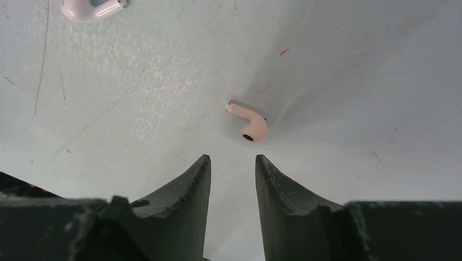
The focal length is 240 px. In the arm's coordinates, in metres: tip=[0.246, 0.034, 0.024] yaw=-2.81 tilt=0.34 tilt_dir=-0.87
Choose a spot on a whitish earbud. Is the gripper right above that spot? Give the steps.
Whitish earbud: at (74, 13)
Spot straight below the gripper: (235, 140)
Gap right in the picture ≈ -0.081 m
Gap up in the picture ≈ 0.083 m
Picture right, in the arm's axes = (cos(yaw), sin(yaw)) = (cos(-2.81), sin(-2.81)) = (-0.946, -0.326)
Picture up, in the arm's axes = (-sin(yaw), cos(yaw)) = (0.326, -0.946)
Move = gap right × picture right + gap up × picture up = -0.081 × (-0.946, -0.326) + 0.083 × (0.326, -0.946) = (0.104, -0.052) m
Goal = tip + move = (0.246, 0.034) + (0.104, -0.052) = (0.350, -0.018) m
Length of the move = √(0.104² + (-0.052)²) = 0.116 m
Lined up (within 0.02 m)? 0.116 ≥ 0.02, so no
